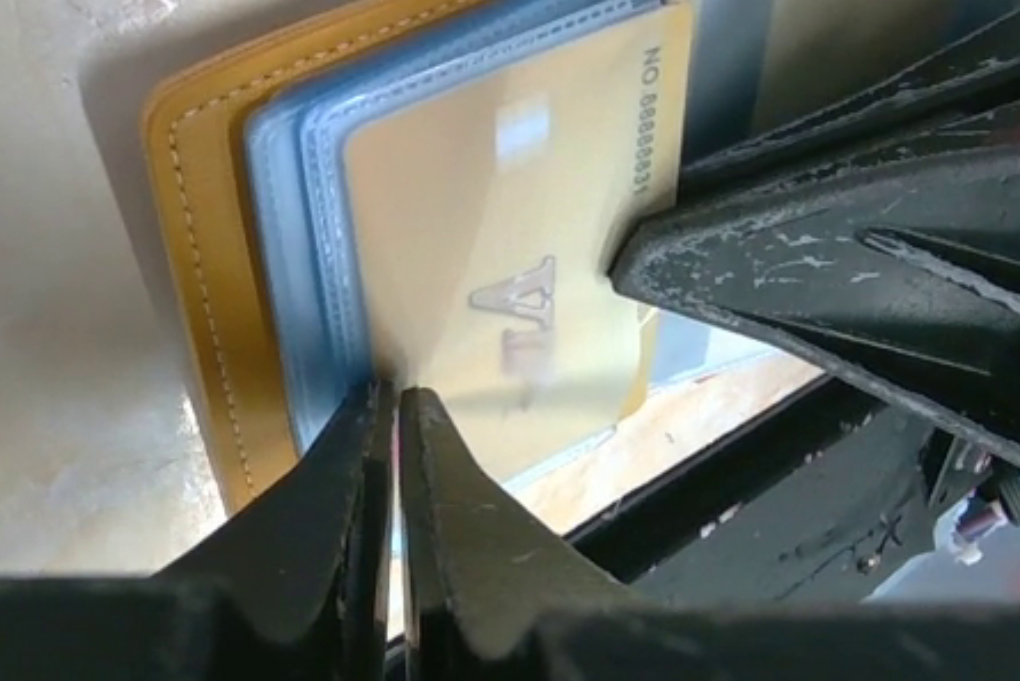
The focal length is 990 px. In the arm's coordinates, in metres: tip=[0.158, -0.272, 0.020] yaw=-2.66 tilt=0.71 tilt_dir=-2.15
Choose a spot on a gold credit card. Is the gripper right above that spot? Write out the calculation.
Gold credit card: pixel (503, 179)
Spot straight below the gripper: (349, 380)
Gap right in the picture ≈ 0.017 m
Gap up in the picture ≈ 0.035 m
Picture right, in the arm's axes = (cos(yaw), sin(yaw)) = (cos(-2.66), sin(-2.66)) = (-0.886, -0.463)
Picture up, in the arm's axes = (-sin(yaw), cos(yaw)) = (0.463, -0.886)
Move = gap right * picture right + gap up * picture up = 0.017 * (-0.886, -0.463) + 0.035 * (0.463, -0.886) = (0.001, -0.039) m
Goal = tip + move = (0.158, -0.272) + (0.001, -0.039) = (0.159, -0.311) m
Length of the move = sqrt(0.001^2 + (-0.039)^2) = 0.039 m
Lined up (within 0.02 m)? 0.039 >= 0.02, so no
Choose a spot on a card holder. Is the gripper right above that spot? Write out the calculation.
Card holder: pixel (198, 111)
Spot straight below the gripper: (349, 380)
Gap right in the picture ≈ -0.024 m
Gap up in the picture ≈ 0.053 m
Picture right, in the arm's axes = (cos(yaw), sin(yaw)) = (cos(-2.66), sin(-2.66)) = (-0.886, -0.463)
Picture up, in the arm's axes = (-sin(yaw), cos(yaw)) = (0.463, -0.886)
Move = gap right * picture right + gap up * picture up = -0.024 * (-0.886, -0.463) + 0.053 * (0.463, -0.886) = (0.046, -0.036) m
Goal = tip + move = (0.158, -0.272) + (0.046, -0.036) = (0.204, -0.308) m
Length of the move = sqrt(0.046^2 + (-0.036)^2) = 0.058 m
Lined up (within 0.02 m)? 0.058 >= 0.02, so no
